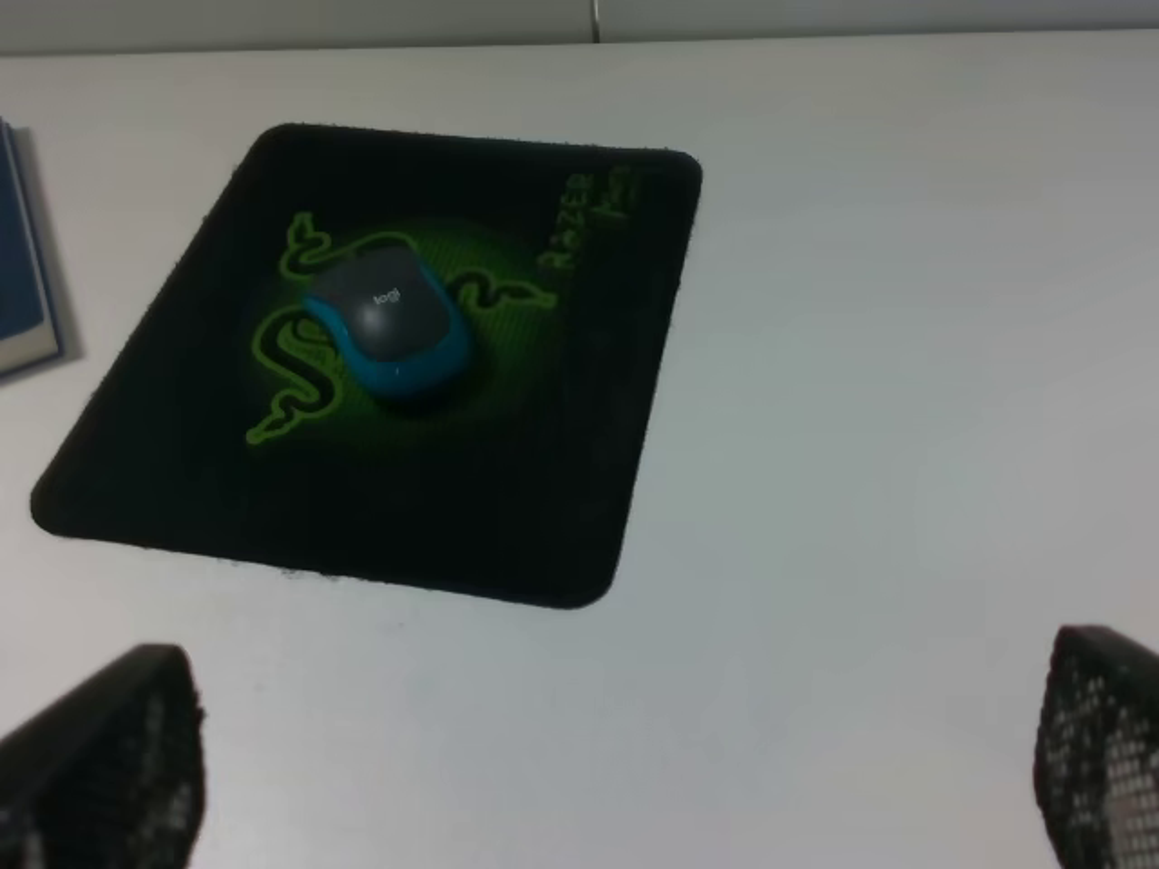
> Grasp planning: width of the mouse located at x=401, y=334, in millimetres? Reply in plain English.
Maybe 54 mm.
